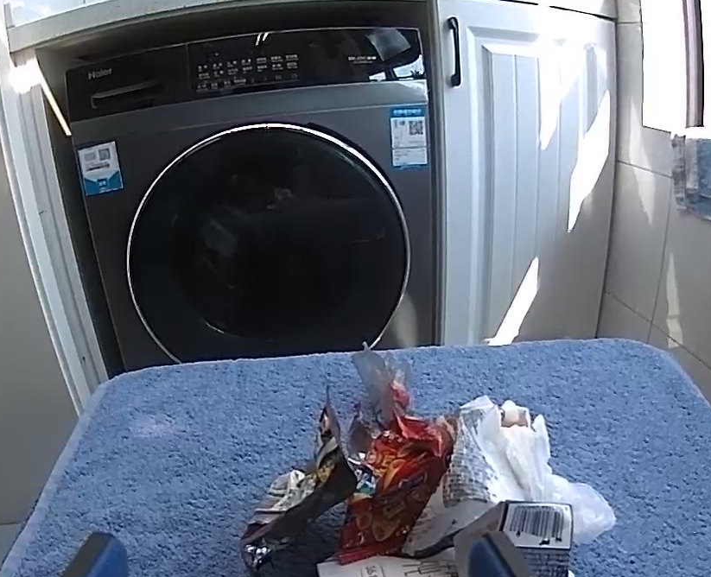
Say the depth of point (208, 213).
=> 32.6 in
Say the depth of point (5, 226).
=> 27.6 in
Say the depth of point (625, 553).
=> 10.8 in
